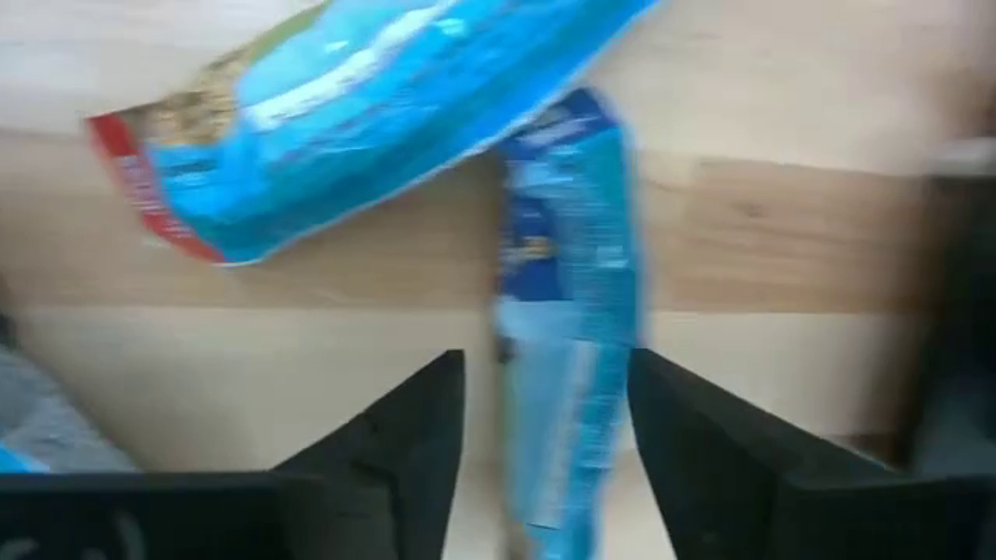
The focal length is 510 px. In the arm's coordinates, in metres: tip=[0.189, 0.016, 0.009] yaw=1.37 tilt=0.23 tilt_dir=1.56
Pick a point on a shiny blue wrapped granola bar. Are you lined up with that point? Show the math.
Shiny blue wrapped granola bar: pixel (568, 325)
Where the gripper would land: (546, 363)
Error right in the image ≈ 0.005 m
Error up in the image ≈ 0.009 m
Image right, in the arm's axes = (cos(yaw), sin(yaw)) = (cos(1.37), sin(1.37)) = (0.199, 0.980)
Image up, in the arm's axes = (-sin(yaw), cos(yaw)) = (-0.980, 0.199)
Move = error right * image right + error up * image up = 0.005 * (0.199, 0.980) + 0.009 * (-0.980, 0.199) = (-0.008, 0.007) m
Goal = tip + move = (0.189, 0.016) + (-0.008, 0.007) = (0.181, 0.023) m
Length of the move = sqrt((-0.008)^2 + 0.007^2) = 0.011 m
Lined up (within 0.02 m)? 0.011 < 0.02, so yes
